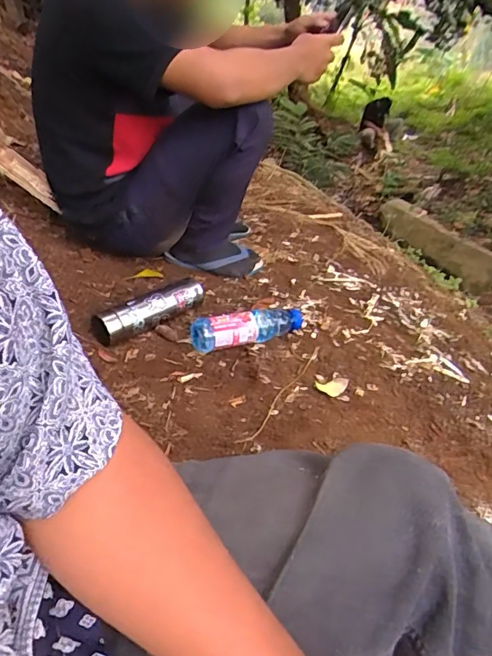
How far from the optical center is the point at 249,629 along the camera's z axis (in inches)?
10.12

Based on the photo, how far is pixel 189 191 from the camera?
99.4 cm

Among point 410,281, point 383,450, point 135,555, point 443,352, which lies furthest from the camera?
point 410,281

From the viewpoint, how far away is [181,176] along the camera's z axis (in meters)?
0.986

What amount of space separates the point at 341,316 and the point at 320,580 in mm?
781

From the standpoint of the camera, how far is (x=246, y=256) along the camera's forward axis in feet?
3.974

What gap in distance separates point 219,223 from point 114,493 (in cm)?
84.0

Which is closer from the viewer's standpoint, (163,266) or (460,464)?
(460,464)

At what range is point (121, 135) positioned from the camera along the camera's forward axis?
94.6 centimetres

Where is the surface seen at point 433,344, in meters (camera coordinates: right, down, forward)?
(0.457, 0.041, 1.162)

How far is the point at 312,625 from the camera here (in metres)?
0.349

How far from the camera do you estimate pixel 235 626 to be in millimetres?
256

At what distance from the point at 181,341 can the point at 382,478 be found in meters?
0.558

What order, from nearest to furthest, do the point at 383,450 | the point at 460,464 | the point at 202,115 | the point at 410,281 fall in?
the point at 383,450
the point at 460,464
the point at 202,115
the point at 410,281

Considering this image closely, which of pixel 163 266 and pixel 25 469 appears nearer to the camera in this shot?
pixel 25 469

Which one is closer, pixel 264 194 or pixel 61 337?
pixel 61 337

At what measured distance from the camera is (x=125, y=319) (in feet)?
2.858

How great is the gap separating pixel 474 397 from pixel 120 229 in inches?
33.08

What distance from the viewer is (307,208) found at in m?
1.780

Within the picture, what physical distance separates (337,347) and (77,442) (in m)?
0.767

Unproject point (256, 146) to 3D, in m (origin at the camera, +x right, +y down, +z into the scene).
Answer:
(0.020, -0.340, 0.896)

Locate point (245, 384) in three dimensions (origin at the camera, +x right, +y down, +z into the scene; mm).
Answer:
(-1, 99, 831)

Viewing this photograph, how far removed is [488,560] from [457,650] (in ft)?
0.251
